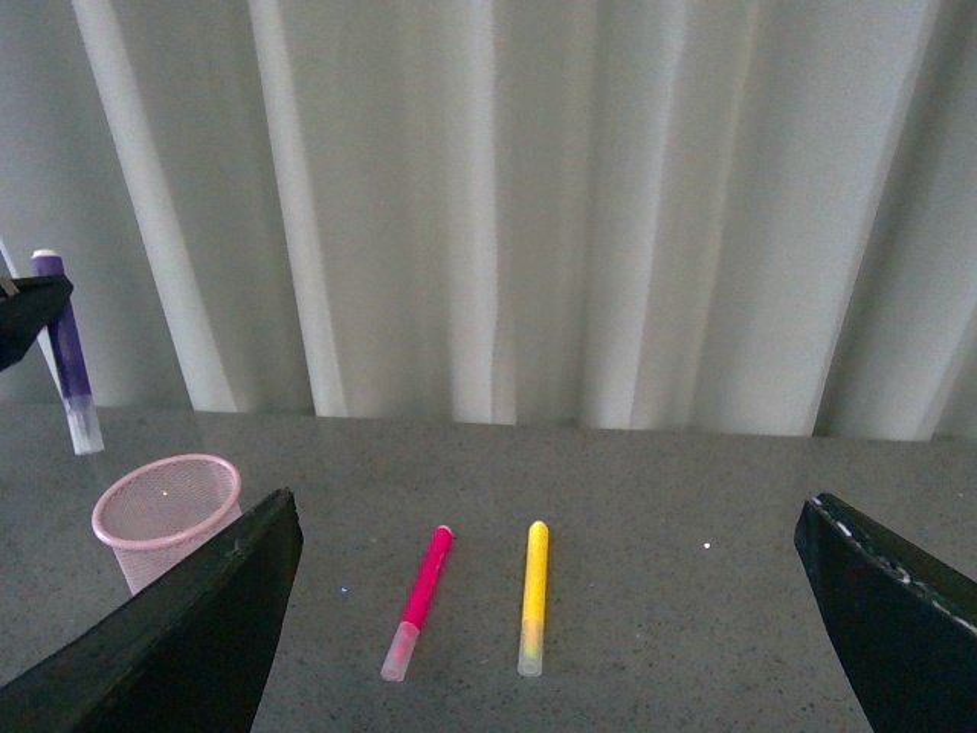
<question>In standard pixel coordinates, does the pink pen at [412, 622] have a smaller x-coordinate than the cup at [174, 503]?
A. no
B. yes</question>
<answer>A. no</answer>
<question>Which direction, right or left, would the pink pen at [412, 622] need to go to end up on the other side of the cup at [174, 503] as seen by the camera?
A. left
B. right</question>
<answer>A. left</answer>
